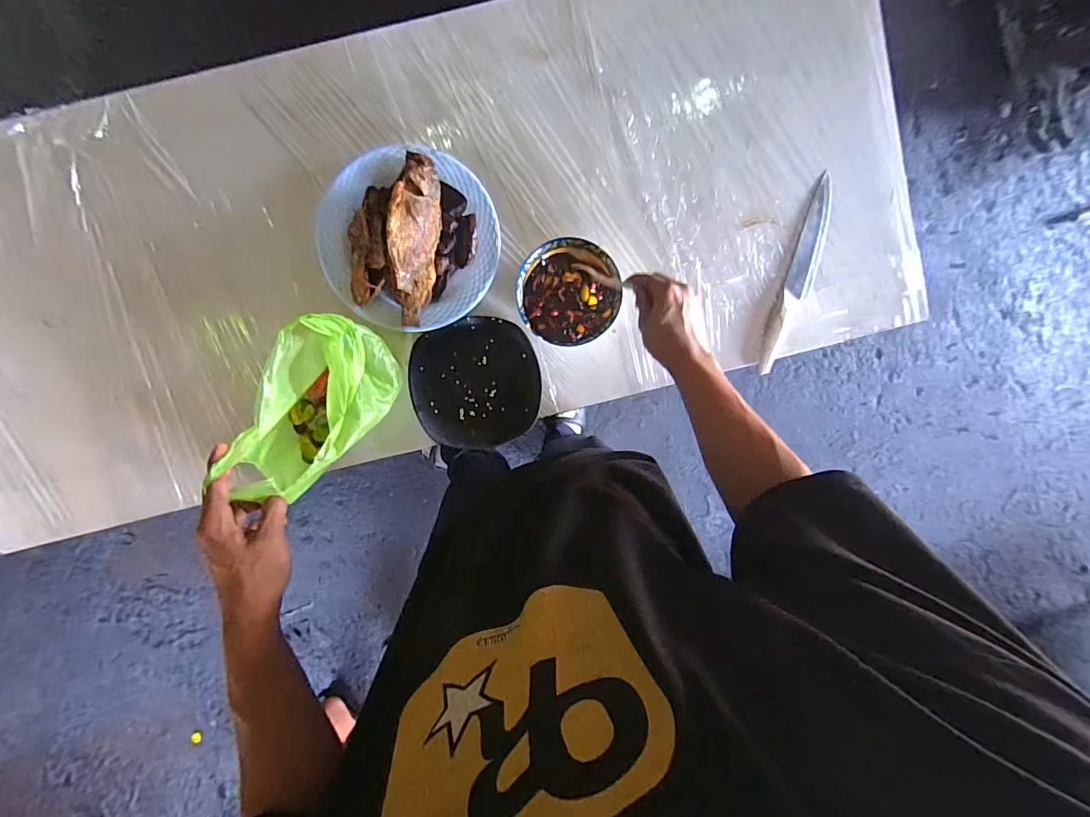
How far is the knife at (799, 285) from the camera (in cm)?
71.2
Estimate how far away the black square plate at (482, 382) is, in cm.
70.7
